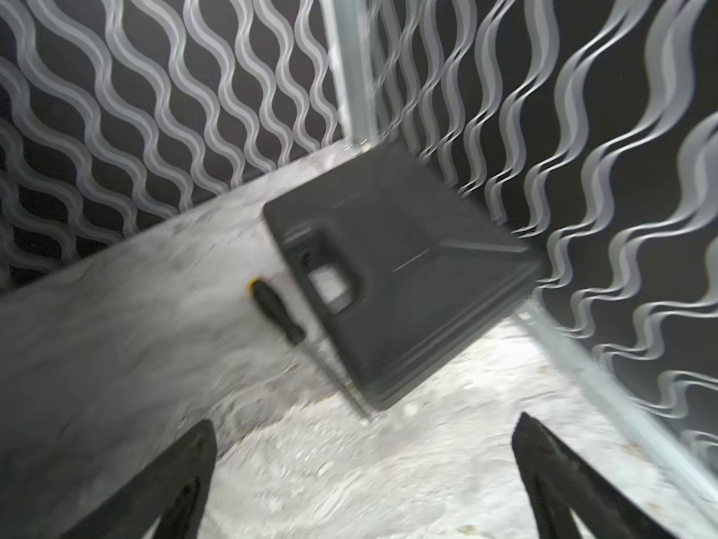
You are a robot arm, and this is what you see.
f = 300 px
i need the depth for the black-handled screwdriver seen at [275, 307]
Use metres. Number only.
0.32
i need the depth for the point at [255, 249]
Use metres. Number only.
0.40
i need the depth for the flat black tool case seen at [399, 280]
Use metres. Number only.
0.27
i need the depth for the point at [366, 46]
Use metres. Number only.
0.43
